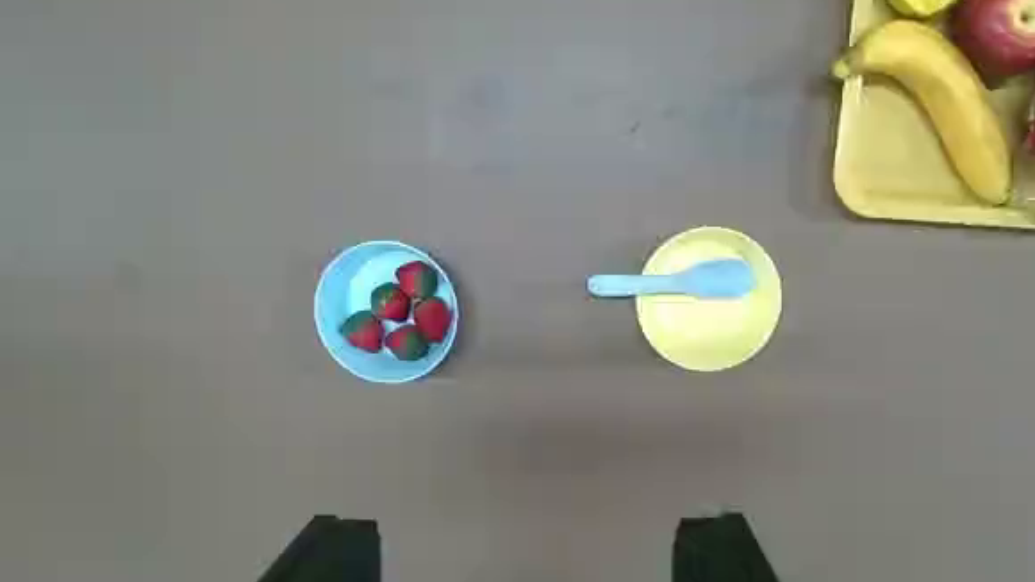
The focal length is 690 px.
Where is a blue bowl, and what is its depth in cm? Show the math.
Position in the image: (347, 284)
Edge pixels: (314, 312), (459, 312)
Size in the image = 459 - 314 = 145 px
Physical size ≈ 12.0 cm
Depth = focal length · physical size / size in the image = 690 · 12.0 / 145 = 57.1 cm
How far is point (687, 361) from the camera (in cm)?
57.8
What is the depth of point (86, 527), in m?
0.653
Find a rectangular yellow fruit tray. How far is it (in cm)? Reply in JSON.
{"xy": [894, 174], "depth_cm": 58.9}
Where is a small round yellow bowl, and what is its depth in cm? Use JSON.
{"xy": [700, 334], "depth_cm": 60.9}
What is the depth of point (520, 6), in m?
0.572
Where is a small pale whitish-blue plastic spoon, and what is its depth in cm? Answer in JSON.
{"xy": [723, 277], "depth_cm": 58.9}
